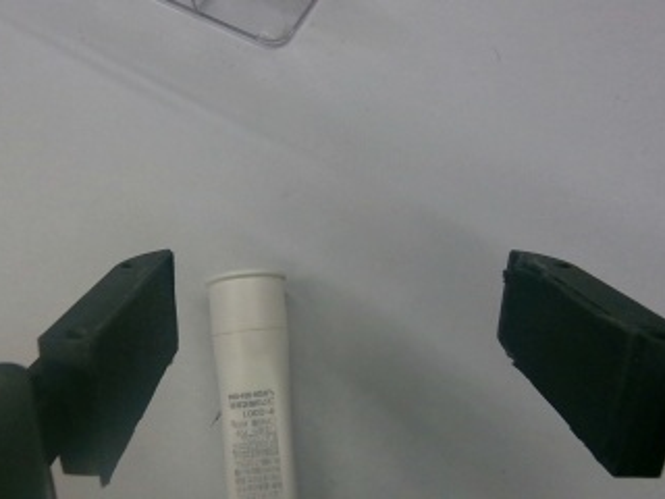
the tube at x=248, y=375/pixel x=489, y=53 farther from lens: pixel x=489, y=53
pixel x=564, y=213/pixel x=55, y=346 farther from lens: pixel x=564, y=213
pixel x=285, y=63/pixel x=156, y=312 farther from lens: pixel x=285, y=63
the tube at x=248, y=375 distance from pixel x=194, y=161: 3.5 inches
